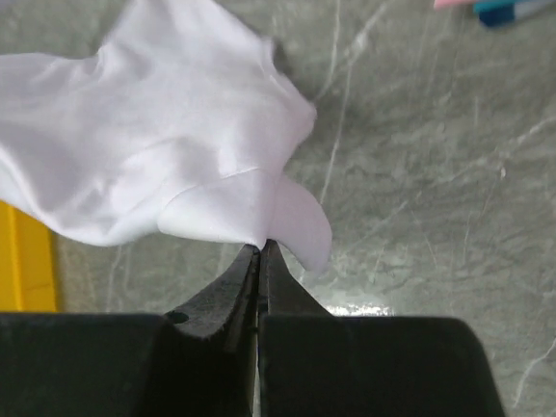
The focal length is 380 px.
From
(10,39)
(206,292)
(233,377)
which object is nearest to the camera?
(233,377)

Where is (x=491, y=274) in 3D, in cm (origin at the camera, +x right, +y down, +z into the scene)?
(18.8, 5.8, 33.3)

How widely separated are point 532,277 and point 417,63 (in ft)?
0.71

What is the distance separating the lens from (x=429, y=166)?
0.35m

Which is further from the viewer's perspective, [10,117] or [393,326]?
[10,117]

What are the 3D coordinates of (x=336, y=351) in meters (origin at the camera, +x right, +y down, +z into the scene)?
(0.005, 0.012, 0.032)

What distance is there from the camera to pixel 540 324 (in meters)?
0.32

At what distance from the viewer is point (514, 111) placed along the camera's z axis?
0.32m

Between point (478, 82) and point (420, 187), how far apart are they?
0.344 ft

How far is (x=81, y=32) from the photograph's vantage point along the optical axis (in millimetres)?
573

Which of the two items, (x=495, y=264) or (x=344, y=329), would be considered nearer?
(x=344, y=329)

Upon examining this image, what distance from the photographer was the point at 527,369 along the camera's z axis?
0.32 meters

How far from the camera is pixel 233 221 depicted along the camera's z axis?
8.81 inches

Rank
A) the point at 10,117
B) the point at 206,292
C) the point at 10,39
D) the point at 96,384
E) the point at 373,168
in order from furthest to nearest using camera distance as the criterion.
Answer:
the point at 10,39 > the point at 10,117 > the point at 373,168 > the point at 206,292 > the point at 96,384

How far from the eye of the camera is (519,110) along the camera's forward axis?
0.32m

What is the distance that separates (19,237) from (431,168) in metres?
0.58

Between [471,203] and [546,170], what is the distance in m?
0.06

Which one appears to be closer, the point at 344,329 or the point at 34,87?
the point at 344,329

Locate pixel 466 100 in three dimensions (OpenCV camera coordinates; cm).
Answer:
(17.0, -9.7, 33.8)

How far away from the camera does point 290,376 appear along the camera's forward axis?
3.1 cm

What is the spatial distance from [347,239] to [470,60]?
0.660 ft

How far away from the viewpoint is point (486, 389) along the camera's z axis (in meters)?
0.03

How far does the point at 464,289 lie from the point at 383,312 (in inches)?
3.07
